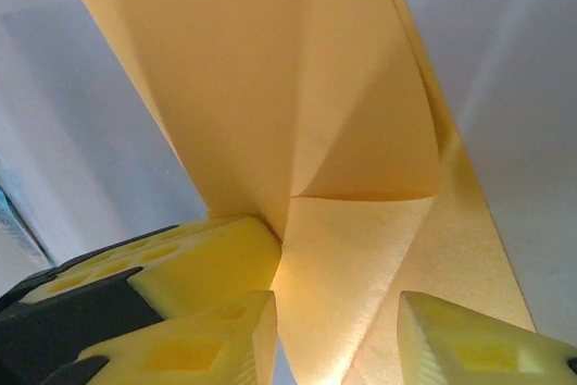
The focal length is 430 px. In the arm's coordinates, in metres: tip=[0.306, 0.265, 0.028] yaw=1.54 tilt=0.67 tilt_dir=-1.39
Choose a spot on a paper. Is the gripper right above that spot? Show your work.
Paper: pixel (252, 16)
Spot straight below the gripper: (374, 271)
Error right in the image ≈ -0.033 m
Error up in the image ≈ 0.055 m
Image right, in the arm's axes = (cos(yaw), sin(yaw)) = (cos(1.54), sin(1.54)) = (0.031, 1.000)
Image up, in the arm's axes = (-sin(yaw), cos(yaw)) = (-1.000, 0.031)
Move = error right · image right + error up · image up = -0.033 · (0.031, 1.000) + 0.055 · (-1.000, 0.031) = (-0.056, -0.031) m
New position = tip + move = (0.306, 0.265) + (-0.056, -0.031) = (0.250, 0.234) m
Distance to move = √((-0.056)² + (-0.031)²) = 0.064 m
Lined up (within 0.02 m)? 0.064 ≥ 0.02, so no
